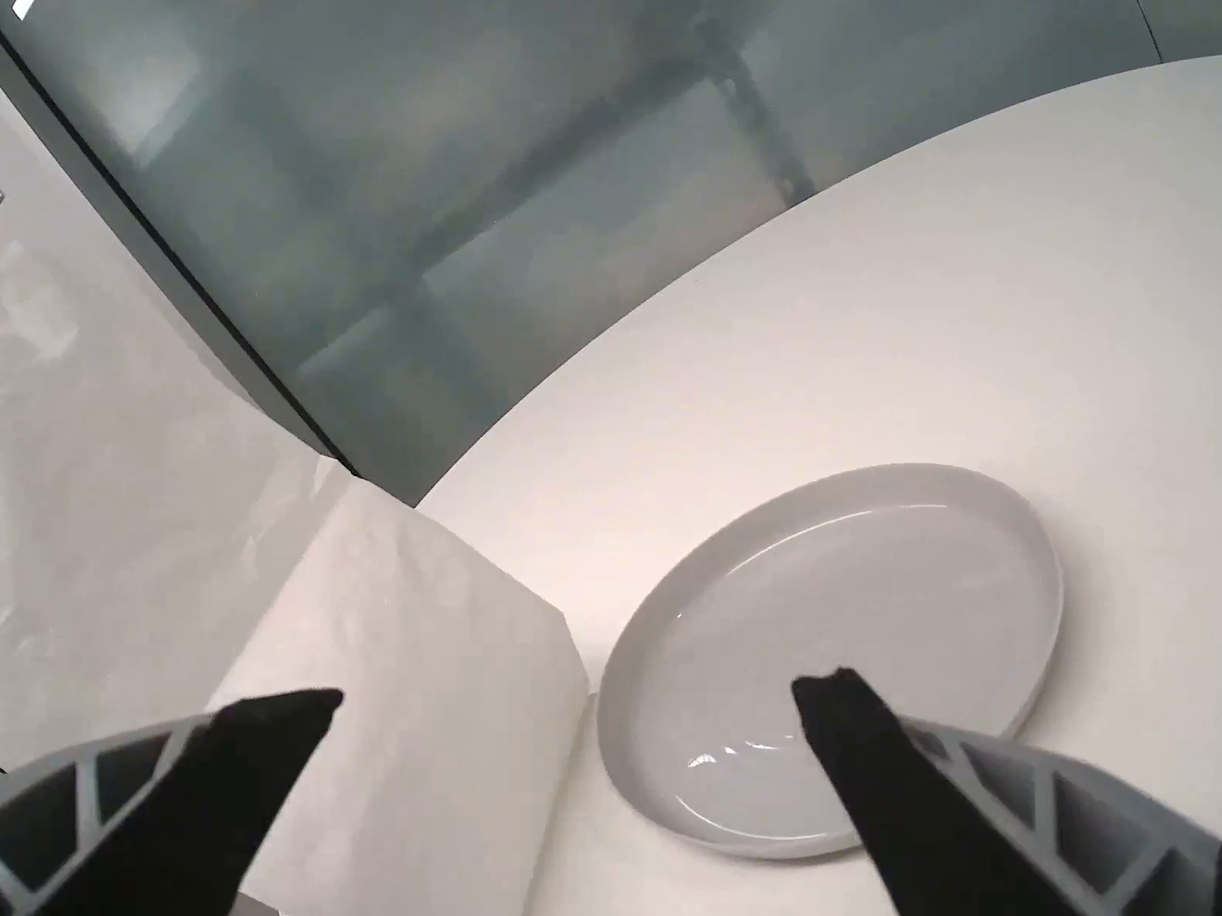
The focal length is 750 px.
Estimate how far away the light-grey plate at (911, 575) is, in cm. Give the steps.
Real span: about 18.0 cm
Opposite edges: (628, 801), (1033, 510)
Apparent span = sqrt((1033 - 628)^2 + (801 - 510)^2) = 499 px
Depth = focal length * real span / apparent span = 750 * 18.0 / 499 = 27.1 cm
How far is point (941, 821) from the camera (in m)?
0.073
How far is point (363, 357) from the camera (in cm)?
128.0
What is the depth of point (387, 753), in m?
0.253
